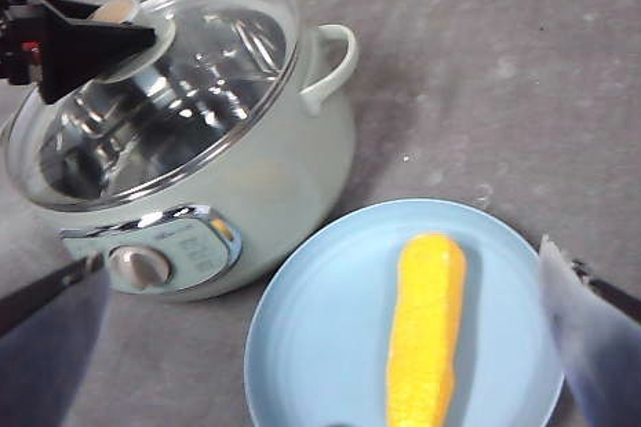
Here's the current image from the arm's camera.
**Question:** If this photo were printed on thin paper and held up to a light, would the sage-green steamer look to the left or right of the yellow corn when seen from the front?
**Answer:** left

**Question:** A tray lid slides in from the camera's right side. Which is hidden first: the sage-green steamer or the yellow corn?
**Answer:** the yellow corn

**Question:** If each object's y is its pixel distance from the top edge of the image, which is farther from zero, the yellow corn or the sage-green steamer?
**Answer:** the yellow corn

